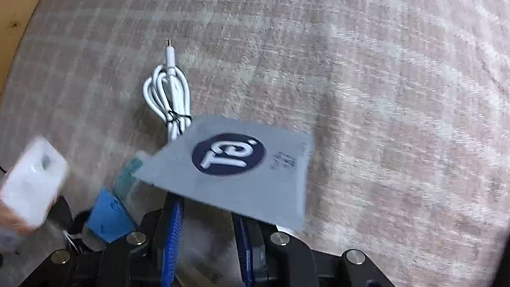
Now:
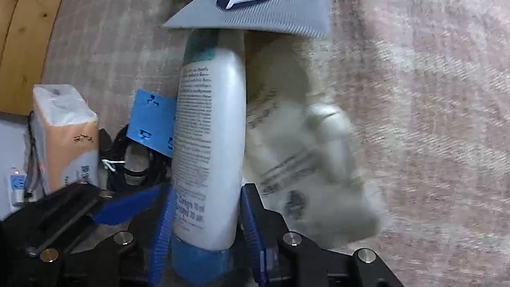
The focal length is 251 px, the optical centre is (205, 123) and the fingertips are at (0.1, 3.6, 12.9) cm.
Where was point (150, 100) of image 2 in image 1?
[112, 204]
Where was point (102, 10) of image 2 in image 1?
[72, 56]
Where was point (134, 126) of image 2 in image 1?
[95, 217]
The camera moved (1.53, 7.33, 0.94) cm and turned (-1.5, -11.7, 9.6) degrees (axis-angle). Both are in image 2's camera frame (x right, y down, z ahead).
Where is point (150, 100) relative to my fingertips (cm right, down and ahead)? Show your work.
Same point in image 1: (112, 204)
Lens distortion: too large to triangulate
Estimated depth ~ 16.3 cm
Right of the camera = (x - centre x) * depth / focal length = (150 - 205) * 16.3 / 251 = -3.6 cm
Down from the camera = (y - centre y) * depth / focal length = (100 - 123) * 16.3 / 251 = -1.5 cm
From the fingertips = (right, down, depth) - fingertips = (-3.6, -1.5, 16.3) - (0.1, 3.6, 12.9) = (-3.7, -5.1, 3.4) cm
Between the fingers? no
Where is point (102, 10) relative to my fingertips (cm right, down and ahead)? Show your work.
Same point in image 1: (72, 56)
Lens distortion: too large to triangulate
Estimated depth ~ 25.2 cm
Right of the camera ~ -11.9 cm
Down from the camera ~ -13.1 cm
From the fingertips = (right, down, depth) - fingertips = (-11.9, -13.1, 25.2) - (0.1, 3.6, 12.9) = (-12.0, -16.7, 12.3) cm
Between the fingers? no
